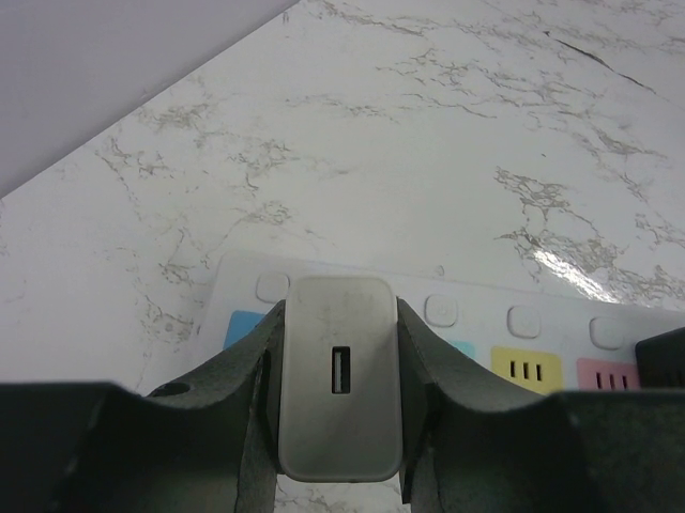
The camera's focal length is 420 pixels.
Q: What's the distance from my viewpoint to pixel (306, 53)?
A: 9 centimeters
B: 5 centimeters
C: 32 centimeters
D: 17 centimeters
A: C
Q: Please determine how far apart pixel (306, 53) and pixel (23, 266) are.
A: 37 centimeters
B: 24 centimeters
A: B
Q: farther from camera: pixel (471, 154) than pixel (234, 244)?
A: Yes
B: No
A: A
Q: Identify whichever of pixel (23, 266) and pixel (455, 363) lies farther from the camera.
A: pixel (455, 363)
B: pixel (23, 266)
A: B
